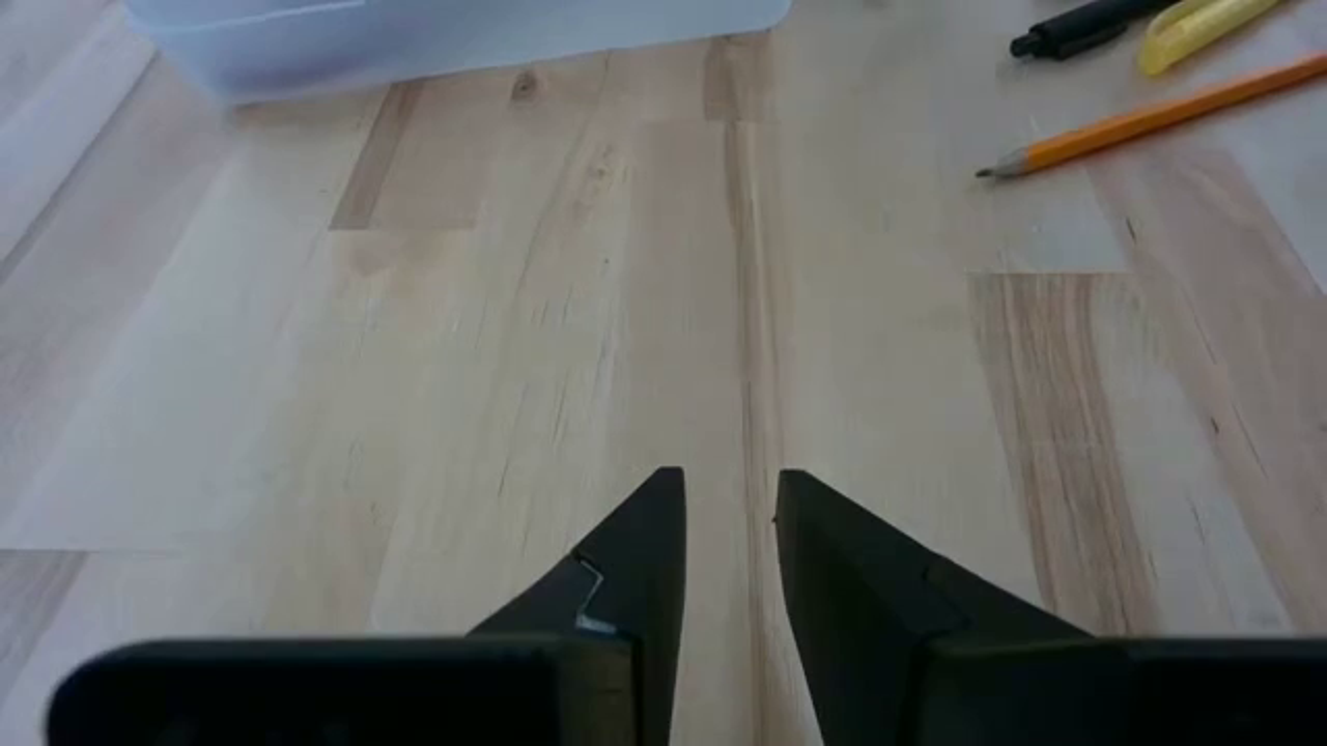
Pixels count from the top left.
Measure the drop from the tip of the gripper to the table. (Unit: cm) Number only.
3.6
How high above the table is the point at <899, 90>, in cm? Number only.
0.0
